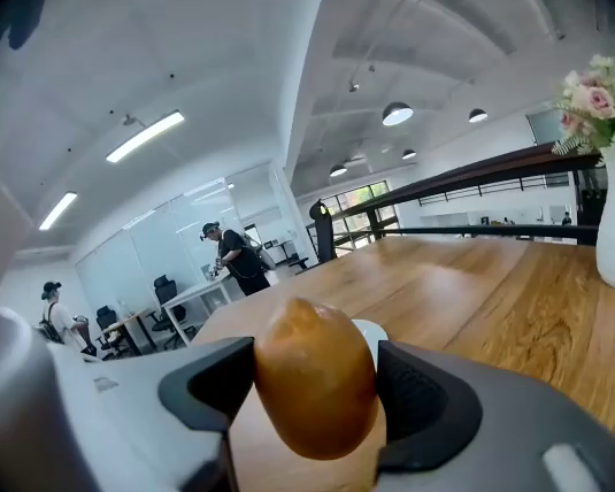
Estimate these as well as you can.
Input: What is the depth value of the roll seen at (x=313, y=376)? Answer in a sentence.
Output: The camera is 0.06 m from the roll seen at (x=313, y=376).
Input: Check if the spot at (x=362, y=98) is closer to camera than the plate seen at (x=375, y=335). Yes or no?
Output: No.
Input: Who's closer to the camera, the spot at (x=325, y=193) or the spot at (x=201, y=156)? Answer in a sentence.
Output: The spot at (x=201, y=156) is nearer.
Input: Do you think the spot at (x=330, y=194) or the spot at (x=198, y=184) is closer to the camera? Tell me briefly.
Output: The spot at (x=198, y=184), it seems.
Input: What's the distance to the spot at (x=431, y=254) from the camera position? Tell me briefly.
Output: About 0.49 m.
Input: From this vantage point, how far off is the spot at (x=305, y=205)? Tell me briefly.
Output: About 5.95 m from the camera.
